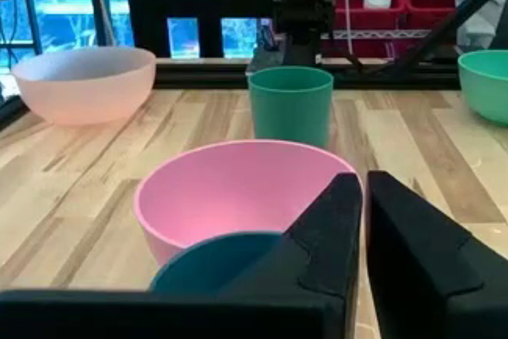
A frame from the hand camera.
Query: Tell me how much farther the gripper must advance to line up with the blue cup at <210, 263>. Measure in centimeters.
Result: ~9 centimeters.
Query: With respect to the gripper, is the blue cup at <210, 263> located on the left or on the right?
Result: Left.
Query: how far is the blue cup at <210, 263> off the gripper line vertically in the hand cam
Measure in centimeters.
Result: Down by 9 centimeters.
